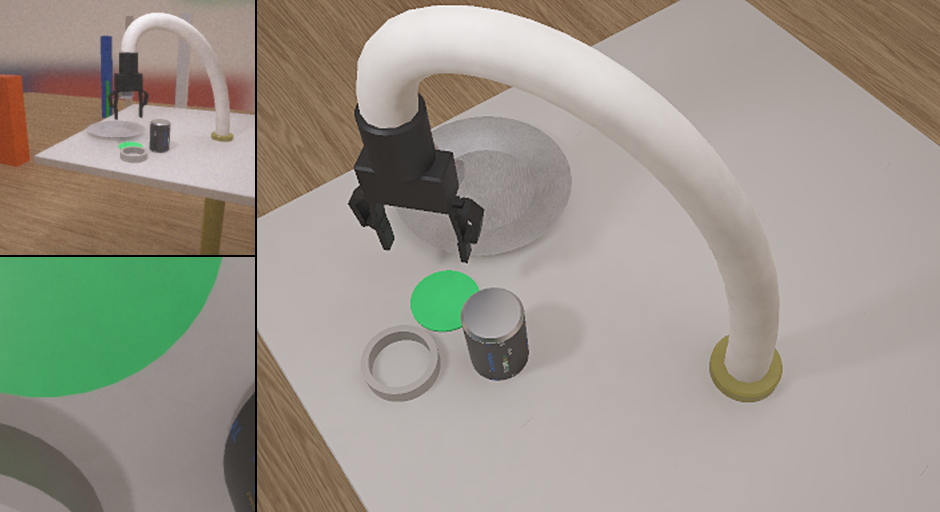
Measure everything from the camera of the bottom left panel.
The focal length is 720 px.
Range to the surface at (14,317)?
a. 18.8 cm
b. 10.2 cm
c. 34.6 cm
d. 5.6 cm
a
Would you say the surface at (23,457) lies more than 10 cm from where the camera is?
a. No
b. Yes
b
how far away is the surface at (181,321) from the camera in this shot
a. 32.0 cm
b. 52.8 cm
c. 19.3 cm
c
Is the surface at (4,466) in excess of 46 cm from the lens?
a. No
b. Yes
a
How much is the distance from the surface at (14,317) to the surface at (4,466)?
a. 6.6 cm
b. 4.0 cm
b
